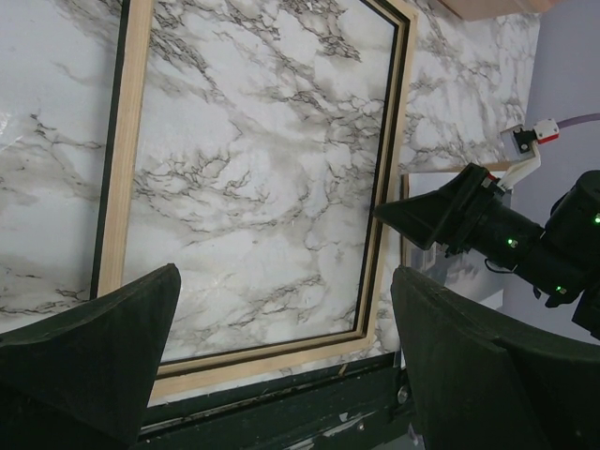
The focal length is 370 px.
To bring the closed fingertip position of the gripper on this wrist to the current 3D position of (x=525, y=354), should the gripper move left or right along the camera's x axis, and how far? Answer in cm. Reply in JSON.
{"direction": "right", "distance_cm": 4.5}

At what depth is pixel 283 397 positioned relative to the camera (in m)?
0.423

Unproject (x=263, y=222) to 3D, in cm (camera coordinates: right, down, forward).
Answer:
(-3.9, -0.7, 36.9)

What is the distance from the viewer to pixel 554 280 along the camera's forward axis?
350 millimetres

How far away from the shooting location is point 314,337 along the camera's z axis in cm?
43.9

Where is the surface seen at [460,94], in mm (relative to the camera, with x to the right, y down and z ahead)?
(261, -224, 602)

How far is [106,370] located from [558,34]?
1.034 m

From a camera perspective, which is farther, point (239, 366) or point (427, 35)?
point (427, 35)

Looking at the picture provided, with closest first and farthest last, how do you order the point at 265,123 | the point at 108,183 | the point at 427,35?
the point at 108,183 < the point at 265,123 < the point at 427,35

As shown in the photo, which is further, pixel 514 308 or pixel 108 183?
pixel 514 308

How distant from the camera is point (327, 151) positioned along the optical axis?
0.417m

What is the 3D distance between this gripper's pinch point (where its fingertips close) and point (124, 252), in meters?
0.188

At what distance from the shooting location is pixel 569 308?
73.9 centimetres

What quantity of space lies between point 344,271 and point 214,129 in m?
0.236

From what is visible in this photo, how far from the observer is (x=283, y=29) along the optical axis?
0.357 meters

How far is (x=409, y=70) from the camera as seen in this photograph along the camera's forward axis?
1.614 feet

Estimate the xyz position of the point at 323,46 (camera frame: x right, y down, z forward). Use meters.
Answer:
(0.023, -0.198, 0.394)

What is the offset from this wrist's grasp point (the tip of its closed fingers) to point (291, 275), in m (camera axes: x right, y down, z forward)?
(-0.006, 0.031, 0.253)

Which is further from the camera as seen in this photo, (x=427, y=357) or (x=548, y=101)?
(x=548, y=101)

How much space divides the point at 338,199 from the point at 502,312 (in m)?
0.613

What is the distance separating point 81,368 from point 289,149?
1.055 feet

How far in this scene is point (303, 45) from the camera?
14.78 inches

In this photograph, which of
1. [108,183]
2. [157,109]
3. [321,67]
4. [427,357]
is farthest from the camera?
[321,67]

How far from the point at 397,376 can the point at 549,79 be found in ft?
2.355

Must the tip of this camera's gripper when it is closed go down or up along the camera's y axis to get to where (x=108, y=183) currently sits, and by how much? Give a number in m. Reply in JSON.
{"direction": "up", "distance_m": 0.052}

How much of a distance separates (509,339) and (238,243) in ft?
0.976

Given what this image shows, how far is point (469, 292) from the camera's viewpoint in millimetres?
700
